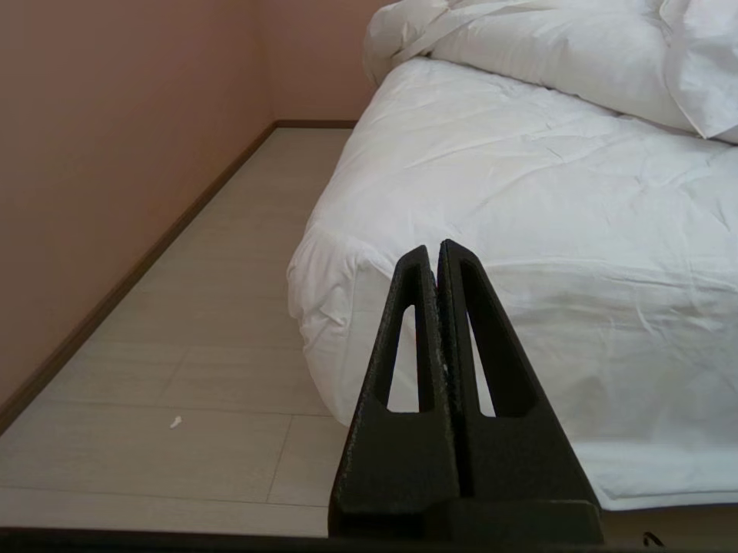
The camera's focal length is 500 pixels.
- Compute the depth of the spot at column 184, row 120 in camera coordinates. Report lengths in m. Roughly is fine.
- Approx. 1.72 m
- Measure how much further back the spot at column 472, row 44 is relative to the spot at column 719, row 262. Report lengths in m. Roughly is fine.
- Approx. 0.60 m
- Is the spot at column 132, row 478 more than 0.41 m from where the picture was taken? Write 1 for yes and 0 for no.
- 1
